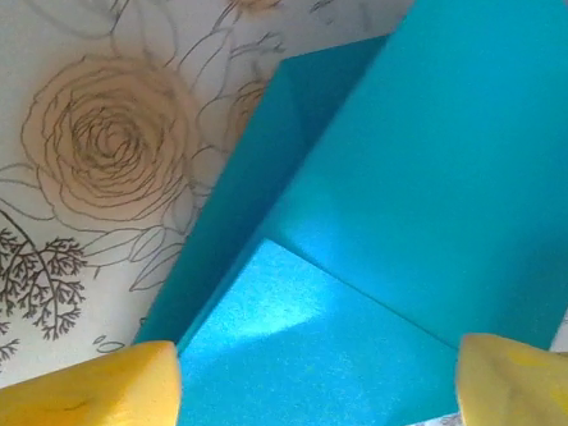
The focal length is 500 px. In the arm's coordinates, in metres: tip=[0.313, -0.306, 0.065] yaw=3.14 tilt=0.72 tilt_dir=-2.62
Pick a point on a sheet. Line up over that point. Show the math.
Sheet: pixel (445, 168)
Where the gripper would land: (242, 316)
Error right in the image ≈ 0.053 m
Error up in the image ≈ 0.032 m
Image right, in the arm's axes = (cos(yaw), sin(yaw)) = (cos(3.14), sin(3.14)) = (-1.000, 0.002)
Image up, in the arm's axes = (-sin(yaw), cos(yaw)) = (-0.002, -1.000)
Move = error right × image right + error up × image up = 0.053 × (-1.000, 0.002) + 0.032 × (-0.002, -1.000) = (-0.053, -0.032) m
New position = tip + move = (0.313, -0.306) + (-0.053, -0.032) = (0.260, -0.338) m
Distance to move = √((-0.053)² + (-0.032)²) = 0.062 m
Lined up already (within 0.02 m)? 0.062 ≥ 0.02, so no
